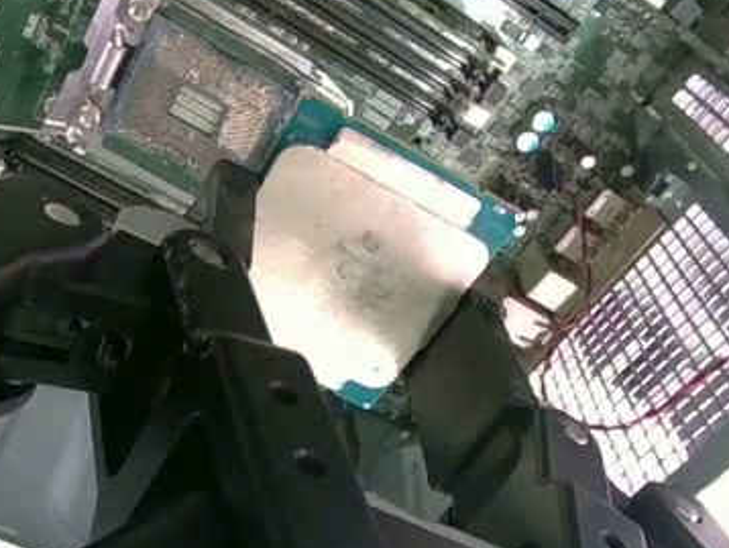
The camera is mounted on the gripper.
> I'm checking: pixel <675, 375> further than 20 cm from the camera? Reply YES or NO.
YES.
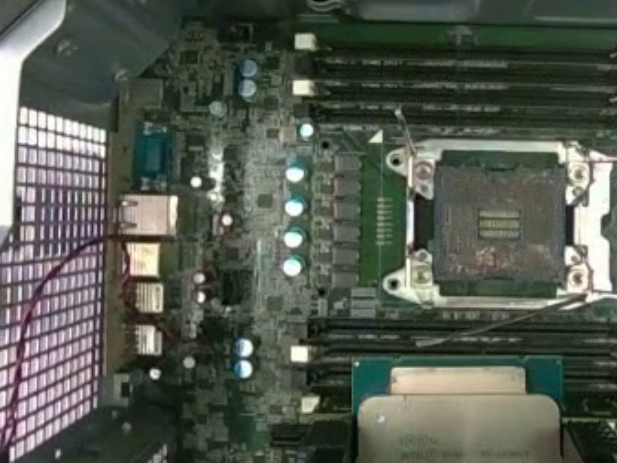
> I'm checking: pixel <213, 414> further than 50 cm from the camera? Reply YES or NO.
NO.
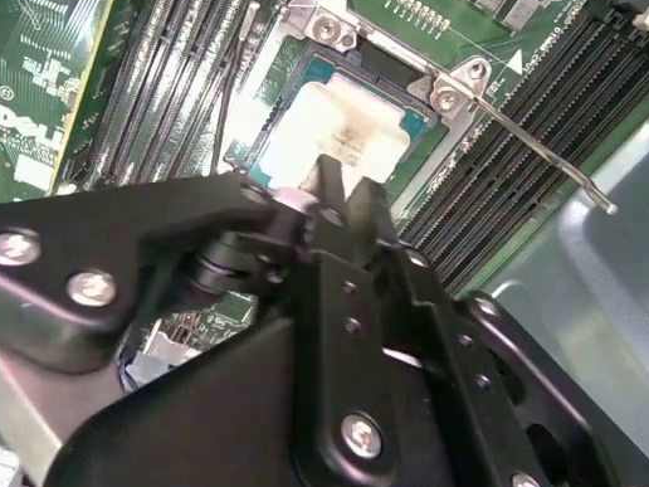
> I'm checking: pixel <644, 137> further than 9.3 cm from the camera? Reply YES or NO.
YES.
